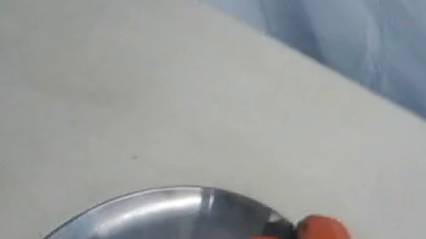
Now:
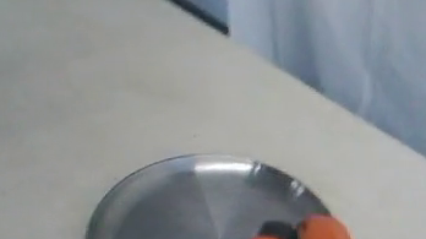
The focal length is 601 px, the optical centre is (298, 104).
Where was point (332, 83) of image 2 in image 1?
[327, 29]
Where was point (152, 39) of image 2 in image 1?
[85, 11]
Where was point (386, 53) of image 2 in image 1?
out of view
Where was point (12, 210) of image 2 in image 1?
out of view
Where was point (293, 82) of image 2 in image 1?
[270, 46]
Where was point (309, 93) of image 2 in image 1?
[292, 60]
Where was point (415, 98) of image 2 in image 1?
out of view
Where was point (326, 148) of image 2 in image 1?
[317, 145]
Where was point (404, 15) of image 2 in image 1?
out of view
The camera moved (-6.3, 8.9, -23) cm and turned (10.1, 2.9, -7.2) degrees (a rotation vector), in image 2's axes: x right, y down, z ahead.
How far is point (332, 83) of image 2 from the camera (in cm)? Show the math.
In image 1: (327, 29)
Lens distortion: small
With the camera's turn undone = (327, 29) rotated by (-10.1, -2.9, 7.2) degrees = (299, 137)
Shift in y = 137 − 83 = 54 px
Pixels from centre = 137 − 104 = 33 px
Depth = (focal length × move down − pixels from centre × move ahead) / shift = (601 × 8.9 − 33 × (-23)) / 54 = (5348.9 − (-759)) / 54 = 6107.9 / 54 = 113.1 cm
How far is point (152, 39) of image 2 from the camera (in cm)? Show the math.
In image 1: (85, 11)
Lens distortion: small
With the camera's turn undone = (85, 11) rotated by (-10.1, -2.9, 7.2) degrees = (61, 89)
Shift in x = 61 − 152 = -91 px
Pixels from centre = 61 − 298 = -237 px
Depth = (focal length × move right − pixels from centre × move ahead) / shift = (601 × (-6.3) − (-237) × (-23)) / (-91) = (-3786.3 − 5451) / (-91) = -9237.3 / (-91) = 101.5 cm
